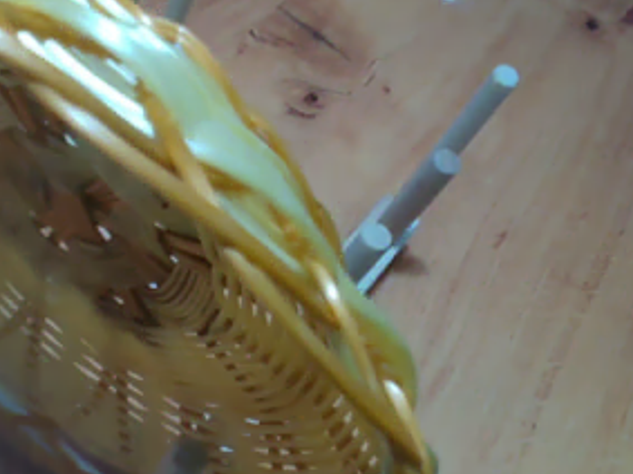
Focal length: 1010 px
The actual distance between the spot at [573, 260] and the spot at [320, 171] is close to 0.122 m.
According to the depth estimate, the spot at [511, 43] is 0.537 m from the camera.
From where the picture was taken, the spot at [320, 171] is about 0.442 m away.
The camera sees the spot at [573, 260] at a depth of 0.468 m.
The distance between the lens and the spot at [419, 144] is 0.473 m.
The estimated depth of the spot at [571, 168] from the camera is 0.501 m.
